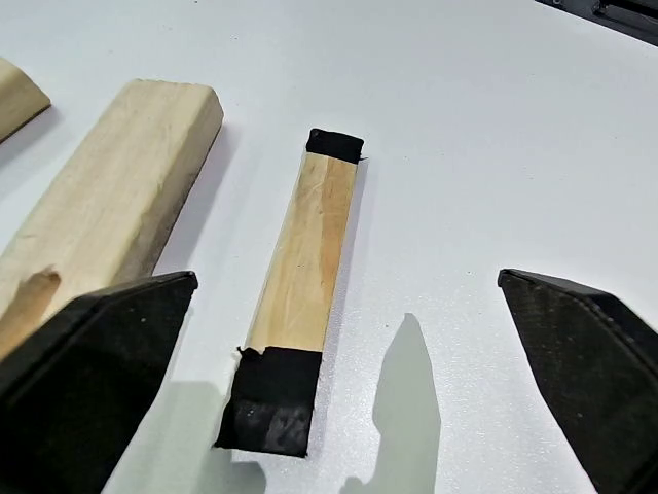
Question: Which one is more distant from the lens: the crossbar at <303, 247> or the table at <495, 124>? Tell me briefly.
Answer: The table is the farther one.

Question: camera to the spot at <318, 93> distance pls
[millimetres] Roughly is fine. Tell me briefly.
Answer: I'd say 192 mm.

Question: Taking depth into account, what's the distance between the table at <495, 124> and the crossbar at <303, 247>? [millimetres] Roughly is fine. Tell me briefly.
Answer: It's about 159 mm.

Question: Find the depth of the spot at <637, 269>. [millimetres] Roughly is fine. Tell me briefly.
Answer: Estimated at 164 mm.

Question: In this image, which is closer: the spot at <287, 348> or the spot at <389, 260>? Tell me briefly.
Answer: I'd say the spot at <287, 348>.

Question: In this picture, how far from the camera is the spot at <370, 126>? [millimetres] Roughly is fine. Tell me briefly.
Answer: I'd say 186 mm.

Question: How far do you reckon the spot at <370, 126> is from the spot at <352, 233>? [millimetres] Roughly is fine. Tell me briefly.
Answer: 76 mm

